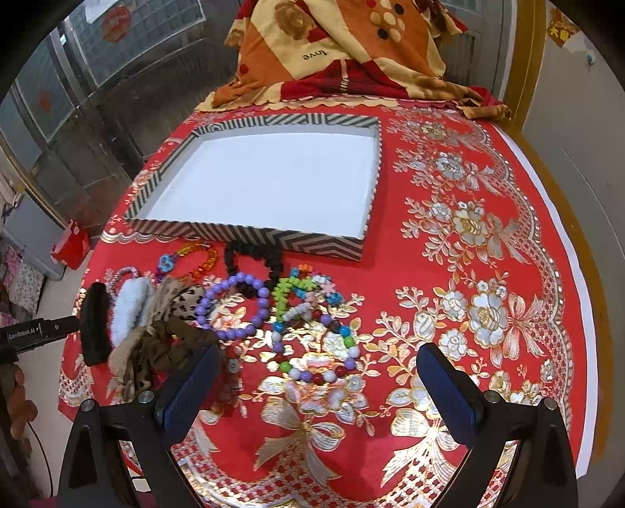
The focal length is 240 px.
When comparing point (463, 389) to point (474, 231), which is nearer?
point (463, 389)

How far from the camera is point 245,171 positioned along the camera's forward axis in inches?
11.86

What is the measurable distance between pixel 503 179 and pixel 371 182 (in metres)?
0.220

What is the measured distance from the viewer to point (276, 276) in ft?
0.685

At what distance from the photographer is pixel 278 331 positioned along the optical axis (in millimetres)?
194

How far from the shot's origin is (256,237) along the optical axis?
219 mm

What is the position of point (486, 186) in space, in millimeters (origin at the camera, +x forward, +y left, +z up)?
(251, -235, 124)

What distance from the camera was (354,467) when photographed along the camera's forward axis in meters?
0.141

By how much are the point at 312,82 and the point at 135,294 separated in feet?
1.672

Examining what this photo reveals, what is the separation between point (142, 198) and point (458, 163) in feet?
1.539

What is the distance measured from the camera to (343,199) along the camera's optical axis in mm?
255

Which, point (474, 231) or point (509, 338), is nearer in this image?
point (509, 338)

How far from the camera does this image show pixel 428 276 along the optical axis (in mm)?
207

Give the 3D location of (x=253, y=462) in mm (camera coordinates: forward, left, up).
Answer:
(149, 50, -151)

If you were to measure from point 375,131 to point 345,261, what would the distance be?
0.719 ft

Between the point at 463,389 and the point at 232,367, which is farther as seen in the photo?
the point at 232,367

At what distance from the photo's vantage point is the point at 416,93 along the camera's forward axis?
0.364 metres

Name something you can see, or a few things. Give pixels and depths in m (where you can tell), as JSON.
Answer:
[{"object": "striped tray", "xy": [243, 235], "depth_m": 0.220}, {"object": "multicoloured bead bracelet", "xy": [316, 344]}]
